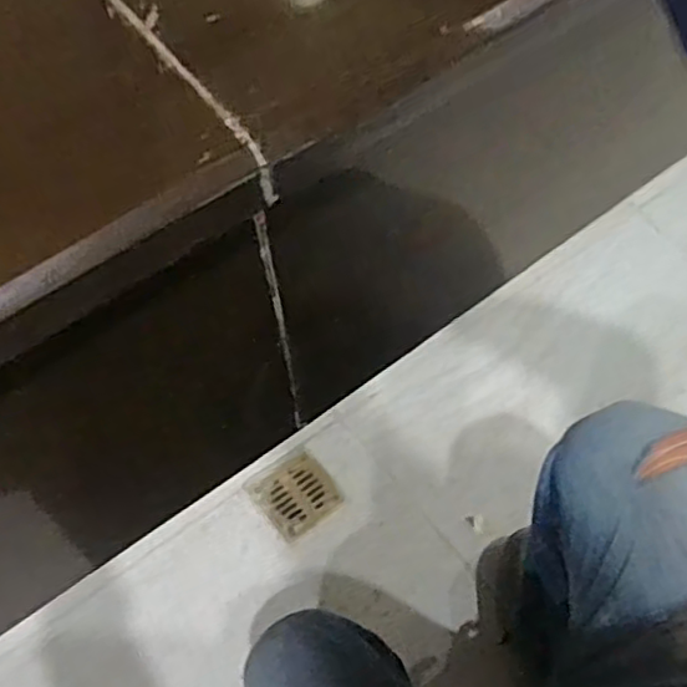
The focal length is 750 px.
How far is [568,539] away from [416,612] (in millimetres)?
440

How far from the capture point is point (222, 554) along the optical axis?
0.963 metres

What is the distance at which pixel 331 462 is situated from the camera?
3.391 ft

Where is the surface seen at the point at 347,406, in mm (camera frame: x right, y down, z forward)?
(7, 93, 1075)

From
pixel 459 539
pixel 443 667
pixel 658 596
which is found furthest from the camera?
pixel 459 539

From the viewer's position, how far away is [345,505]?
1.006 metres

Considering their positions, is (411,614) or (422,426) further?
(422,426)

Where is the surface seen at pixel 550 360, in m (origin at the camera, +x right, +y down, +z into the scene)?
(0.302, 0.027, 1.080)

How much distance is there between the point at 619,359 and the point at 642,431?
0.675 meters

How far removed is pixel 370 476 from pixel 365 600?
0.566 feet

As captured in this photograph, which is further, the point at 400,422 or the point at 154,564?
the point at 400,422

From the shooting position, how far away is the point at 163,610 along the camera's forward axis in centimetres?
92.8

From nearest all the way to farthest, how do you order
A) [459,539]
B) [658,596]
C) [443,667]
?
[658,596] → [443,667] → [459,539]

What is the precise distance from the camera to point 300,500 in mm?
1004

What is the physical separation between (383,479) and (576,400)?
0.303 m

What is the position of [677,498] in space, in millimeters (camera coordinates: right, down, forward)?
(220, 102, 473)

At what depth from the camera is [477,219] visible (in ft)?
2.084

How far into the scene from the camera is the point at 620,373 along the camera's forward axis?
3.708ft

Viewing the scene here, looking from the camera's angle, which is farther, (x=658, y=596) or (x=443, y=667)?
(x=443, y=667)

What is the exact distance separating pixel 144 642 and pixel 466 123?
27.91 inches

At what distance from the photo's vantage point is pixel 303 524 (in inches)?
38.94

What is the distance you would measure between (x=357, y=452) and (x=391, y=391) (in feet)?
0.340

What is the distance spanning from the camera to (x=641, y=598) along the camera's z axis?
477 mm
